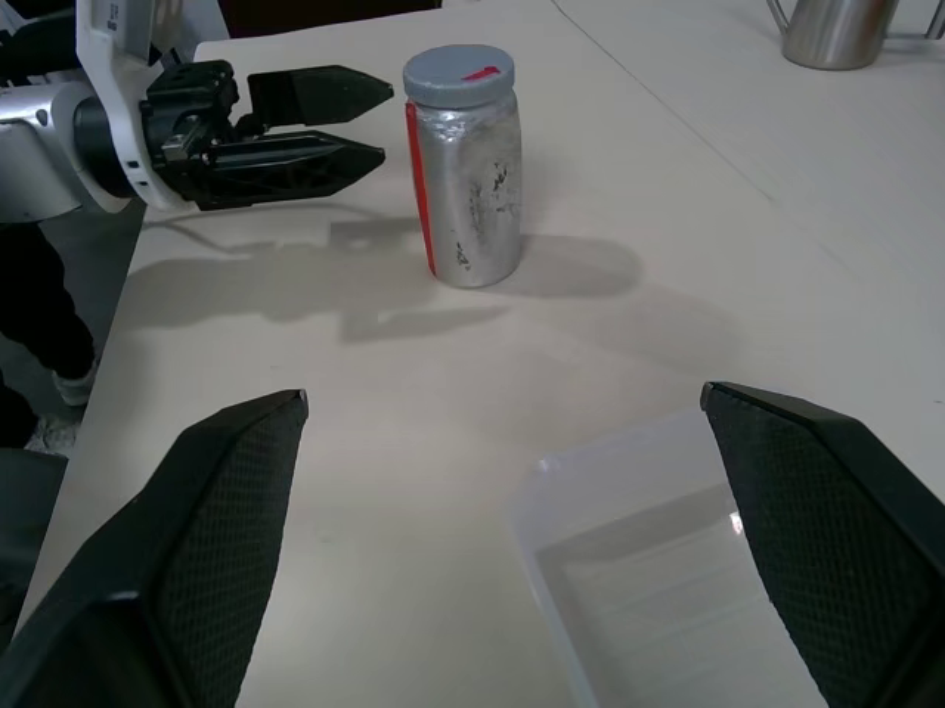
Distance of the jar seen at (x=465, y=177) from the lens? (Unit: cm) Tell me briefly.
Roughly 28.6 cm from the viewpoint.
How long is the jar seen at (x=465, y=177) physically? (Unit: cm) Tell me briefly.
It comes to about 12.4 cm.
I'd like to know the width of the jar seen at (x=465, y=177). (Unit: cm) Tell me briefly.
My estimate is 5.5 cm.
